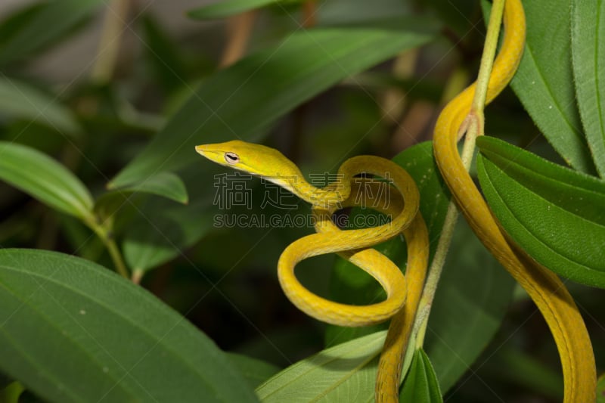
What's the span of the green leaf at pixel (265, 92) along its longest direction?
12.5 cm
